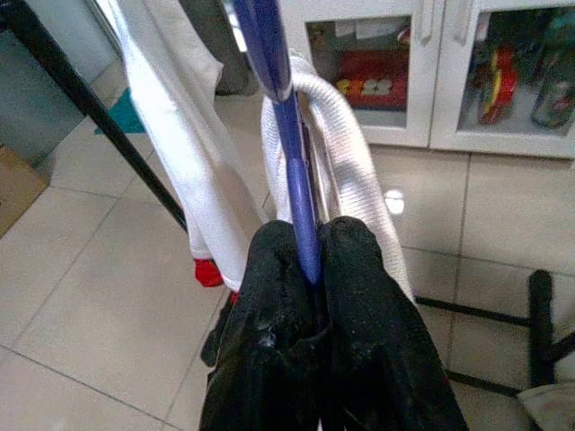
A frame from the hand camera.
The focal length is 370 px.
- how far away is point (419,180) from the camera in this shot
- Roughly 102.3 centimeters from the viewpoint.
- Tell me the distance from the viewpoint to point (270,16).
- Around 5.8 centimeters.
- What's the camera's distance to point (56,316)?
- 99.2 centimeters, roughly.
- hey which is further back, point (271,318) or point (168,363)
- It would be point (168,363).
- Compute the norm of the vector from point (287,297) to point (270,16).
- Estimated: 4.7 centimeters.
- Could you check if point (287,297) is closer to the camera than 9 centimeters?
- yes
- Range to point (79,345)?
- 92.1 centimeters or so.
